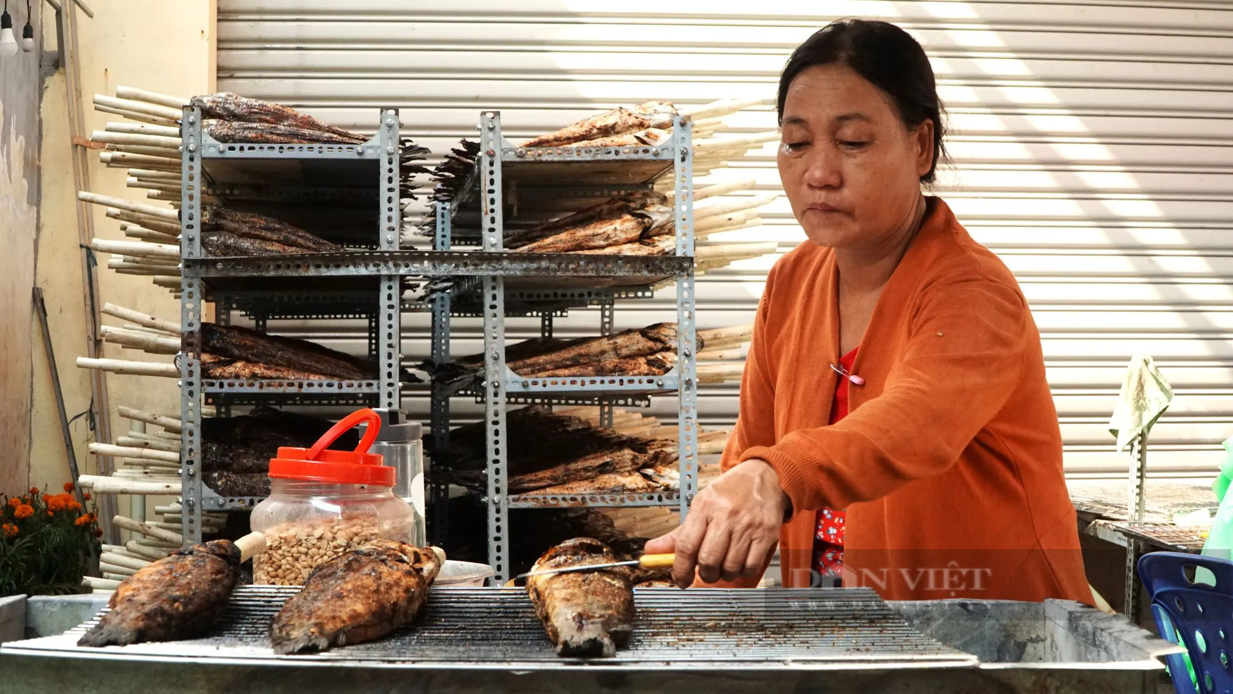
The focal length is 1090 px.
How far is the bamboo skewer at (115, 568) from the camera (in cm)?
511.7
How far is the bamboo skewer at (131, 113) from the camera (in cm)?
482.0
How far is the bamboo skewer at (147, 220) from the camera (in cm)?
508.2
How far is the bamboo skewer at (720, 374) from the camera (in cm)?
549.2
